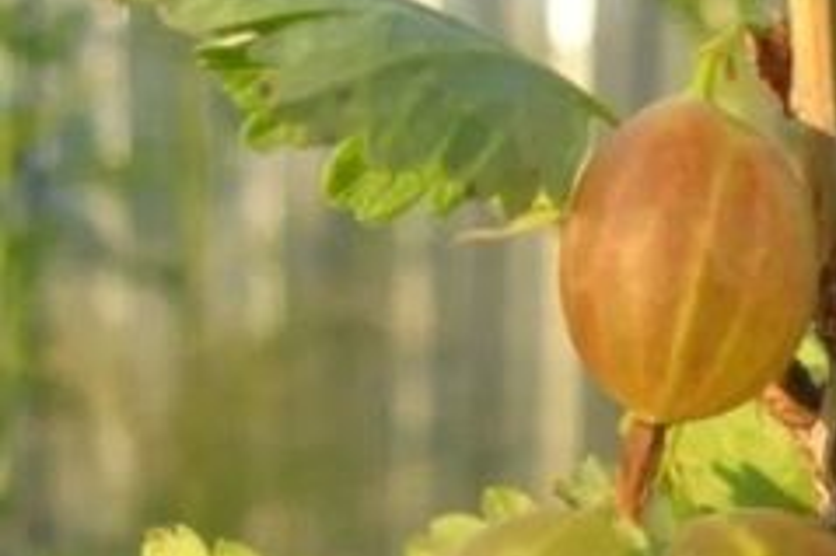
Q: From where this photo was taken, how far away is the green leaf at (372, 82)?
A: 0.262 meters.
Q: What's the actual width across the reddish gooseberry at (687, 264)?
A: Just about 0.017 meters.
Q: Distance of the reddish gooseberry at (687, 264) from the lens?
A: Somewhere near 0.255 meters.
